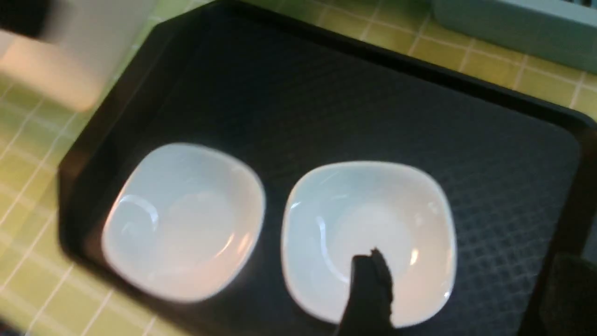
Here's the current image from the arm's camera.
Does point column 318, row 241 lie farther from the camera than point column 9, row 222?
Answer: no
Does point column 217, row 29 lie farther from the camera than point column 479, row 195?
Answer: yes
Does point column 4, row 292 lie farther from the camera than point column 153, row 22?
Answer: no
How distant is point column 4, row 292 from point column 153, row 22? No need to be exact. Tell me briefly.
Answer: That's roughly 0.31 m.
Where along the depth axis is point column 223, row 202, counting from the camera? No need to be exact. Tell me briefly.
Answer: The depth is 0.37 m.
In three-dimensional space, how far apart are point column 9, row 222 and point column 318, row 241? No need to be exact. Tell me briefly.
Answer: Roughly 0.31 m in a straight line.
